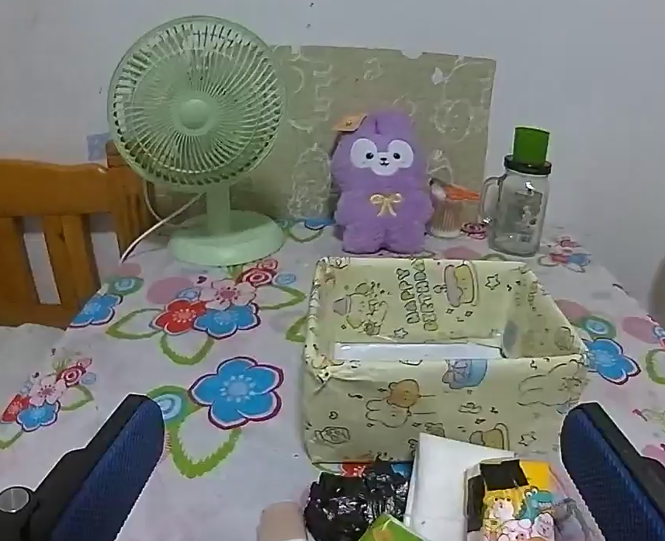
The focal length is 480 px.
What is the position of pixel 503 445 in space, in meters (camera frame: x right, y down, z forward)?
(0.126, 0.130, 0.322)

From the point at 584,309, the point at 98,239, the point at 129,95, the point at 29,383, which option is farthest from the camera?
the point at 98,239

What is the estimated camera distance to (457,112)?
2.389ft

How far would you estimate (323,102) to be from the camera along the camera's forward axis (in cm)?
72.3

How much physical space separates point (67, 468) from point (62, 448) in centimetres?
32.5

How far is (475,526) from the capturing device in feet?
0.766

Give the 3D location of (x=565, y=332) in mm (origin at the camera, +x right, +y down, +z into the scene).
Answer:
(173, 47, 325)

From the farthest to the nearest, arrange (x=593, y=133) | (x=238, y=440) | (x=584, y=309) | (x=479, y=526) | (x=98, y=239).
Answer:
(x=98, y=239) > (x=593, y=133) > (x=584, y=309) > (x=238, y=440) > (x=479, y=526)

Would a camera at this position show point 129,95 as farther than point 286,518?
Yes

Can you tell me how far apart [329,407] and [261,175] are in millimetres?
545

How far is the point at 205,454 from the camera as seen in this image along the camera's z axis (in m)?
0.340

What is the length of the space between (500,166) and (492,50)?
7.83 inches

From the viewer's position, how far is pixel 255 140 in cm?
55.1

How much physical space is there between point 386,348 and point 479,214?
16.63 inches

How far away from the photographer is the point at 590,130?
2.403 ft

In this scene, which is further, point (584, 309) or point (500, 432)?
point (584, 309)

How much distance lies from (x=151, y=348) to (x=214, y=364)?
7.5 cm

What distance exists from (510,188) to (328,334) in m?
0.394

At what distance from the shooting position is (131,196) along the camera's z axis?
736mm

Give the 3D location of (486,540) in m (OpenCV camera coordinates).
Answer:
(0.081, 0.147, 0.219)

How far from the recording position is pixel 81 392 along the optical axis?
0.391 meters

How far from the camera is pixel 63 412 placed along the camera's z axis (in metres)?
0.363

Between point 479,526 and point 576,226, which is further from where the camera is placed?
point 576,226
